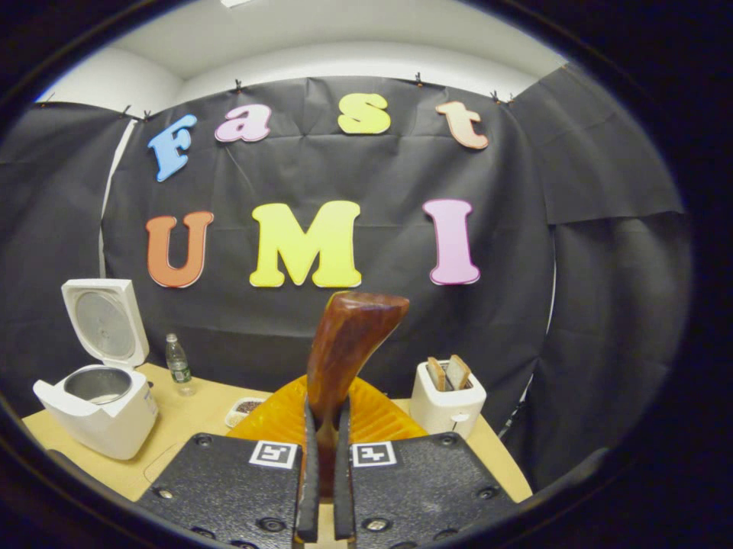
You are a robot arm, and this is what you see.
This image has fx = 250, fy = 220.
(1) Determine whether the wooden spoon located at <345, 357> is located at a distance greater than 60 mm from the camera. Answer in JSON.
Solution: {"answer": true}
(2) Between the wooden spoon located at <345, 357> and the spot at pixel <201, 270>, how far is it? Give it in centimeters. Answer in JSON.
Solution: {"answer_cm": 80.8}
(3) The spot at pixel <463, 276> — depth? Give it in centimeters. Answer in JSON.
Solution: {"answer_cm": 72.8}
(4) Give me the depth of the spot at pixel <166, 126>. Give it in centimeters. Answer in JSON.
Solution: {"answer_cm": 58.8}
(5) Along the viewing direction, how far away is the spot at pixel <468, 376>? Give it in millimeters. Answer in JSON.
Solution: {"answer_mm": 460}
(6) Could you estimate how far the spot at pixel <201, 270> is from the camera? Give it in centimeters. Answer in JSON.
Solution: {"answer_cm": 68.7}
